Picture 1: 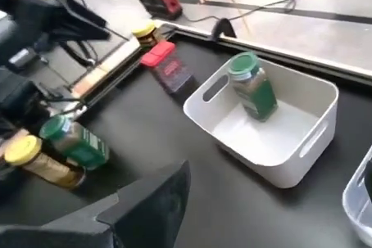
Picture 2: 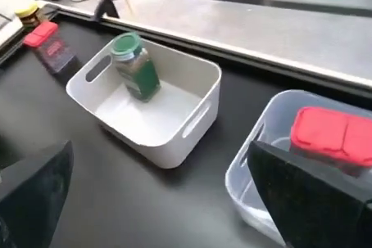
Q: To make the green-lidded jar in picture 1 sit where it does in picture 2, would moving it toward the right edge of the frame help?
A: No.
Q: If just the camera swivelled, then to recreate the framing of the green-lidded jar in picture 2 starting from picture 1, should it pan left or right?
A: Right.
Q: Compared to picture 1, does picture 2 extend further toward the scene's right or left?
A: Right.
